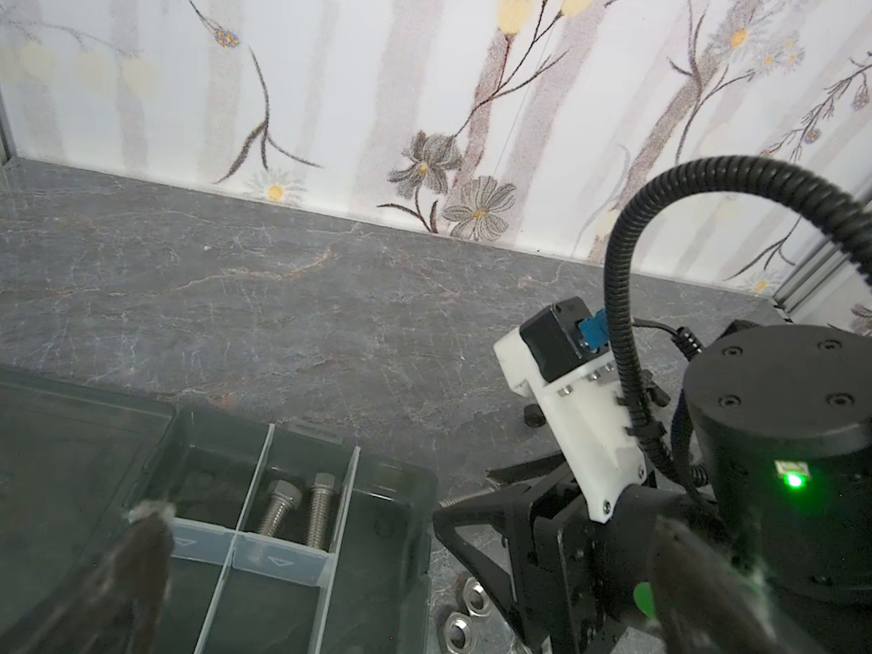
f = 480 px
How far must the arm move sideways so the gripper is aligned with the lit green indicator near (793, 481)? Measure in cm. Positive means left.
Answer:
-10.9
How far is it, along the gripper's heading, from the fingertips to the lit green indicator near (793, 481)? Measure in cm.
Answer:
3.2
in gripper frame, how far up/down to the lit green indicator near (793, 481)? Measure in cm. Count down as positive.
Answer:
2.3
